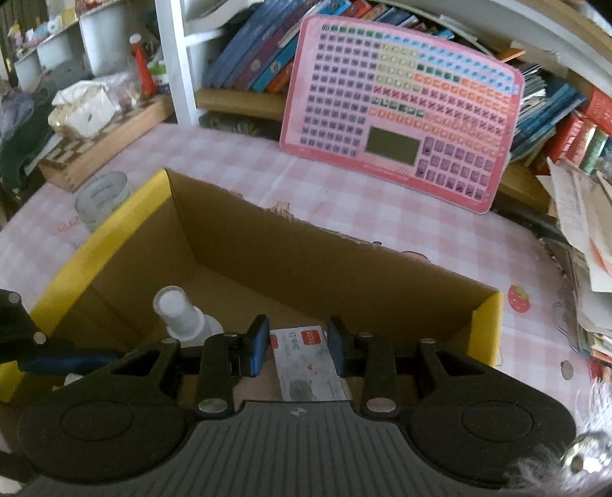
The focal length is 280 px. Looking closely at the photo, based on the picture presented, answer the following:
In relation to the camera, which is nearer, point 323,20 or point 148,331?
point 148,331

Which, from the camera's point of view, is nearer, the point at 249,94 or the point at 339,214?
the point at 339,214

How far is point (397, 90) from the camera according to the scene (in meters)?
0.308

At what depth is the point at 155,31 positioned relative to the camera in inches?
17.53

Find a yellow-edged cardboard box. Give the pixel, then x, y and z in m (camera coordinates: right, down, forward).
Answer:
(126, 225), at (-0.116, -0.020, 0.172)

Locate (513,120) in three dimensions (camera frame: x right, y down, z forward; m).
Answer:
(0.285, -0.176, 0.262)

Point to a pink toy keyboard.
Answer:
(406, 107)

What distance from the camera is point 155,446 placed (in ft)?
0.131

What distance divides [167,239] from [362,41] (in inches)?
13.35

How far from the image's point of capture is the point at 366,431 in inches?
1.88

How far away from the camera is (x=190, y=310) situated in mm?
130

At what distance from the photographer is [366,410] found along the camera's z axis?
0.054m

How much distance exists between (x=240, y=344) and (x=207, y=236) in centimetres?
14.6

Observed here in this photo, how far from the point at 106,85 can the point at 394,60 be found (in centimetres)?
51.9

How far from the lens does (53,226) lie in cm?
32.0

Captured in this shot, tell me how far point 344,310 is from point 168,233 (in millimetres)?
152

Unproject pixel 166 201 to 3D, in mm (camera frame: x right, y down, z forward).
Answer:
(-98, -41, 201)

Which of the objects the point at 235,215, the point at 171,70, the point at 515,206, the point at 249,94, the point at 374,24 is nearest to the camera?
the point at 235,215

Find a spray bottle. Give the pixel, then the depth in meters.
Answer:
(180, 314), 0.123 meters

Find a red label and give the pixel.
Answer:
(306, 363)

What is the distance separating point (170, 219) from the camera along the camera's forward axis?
0.213 metres
